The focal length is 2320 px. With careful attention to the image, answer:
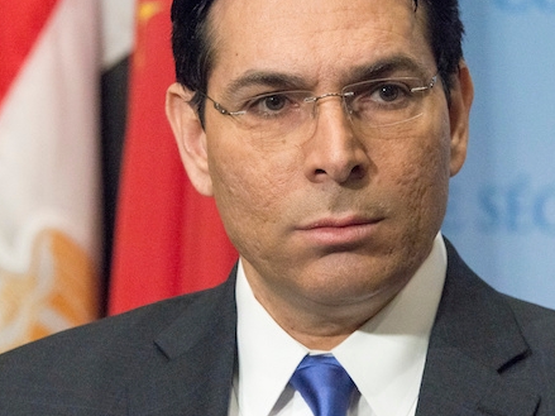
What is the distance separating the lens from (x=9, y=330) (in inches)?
202

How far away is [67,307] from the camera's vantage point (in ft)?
17.0

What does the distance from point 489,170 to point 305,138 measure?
217cm

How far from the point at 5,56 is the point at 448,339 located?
194 centimetres

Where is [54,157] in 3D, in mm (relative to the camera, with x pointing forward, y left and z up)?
(5175, 495, 112)

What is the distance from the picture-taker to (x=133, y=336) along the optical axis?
3.90 m

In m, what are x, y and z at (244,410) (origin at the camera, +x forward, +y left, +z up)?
(3.54, 0.05, -0.31)

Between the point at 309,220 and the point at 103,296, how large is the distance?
2.23 metres

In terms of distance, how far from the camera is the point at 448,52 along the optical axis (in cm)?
367

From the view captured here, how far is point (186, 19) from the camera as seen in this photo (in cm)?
374

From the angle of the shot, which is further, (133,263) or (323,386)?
(133,263)

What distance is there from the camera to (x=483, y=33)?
5439 millimetres

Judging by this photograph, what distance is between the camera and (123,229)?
515cm

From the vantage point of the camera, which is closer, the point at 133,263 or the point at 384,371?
the point at 384,371

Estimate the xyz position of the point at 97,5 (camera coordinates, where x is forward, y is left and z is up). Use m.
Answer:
(5.37, 0.41, 0.47)

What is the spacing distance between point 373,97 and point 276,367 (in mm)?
438

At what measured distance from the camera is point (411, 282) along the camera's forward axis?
3.60 meters

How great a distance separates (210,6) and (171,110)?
35 centimetres

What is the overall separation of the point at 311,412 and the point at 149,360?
41 cm

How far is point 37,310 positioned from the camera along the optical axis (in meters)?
5.11

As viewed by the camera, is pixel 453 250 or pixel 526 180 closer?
pixel 453 250
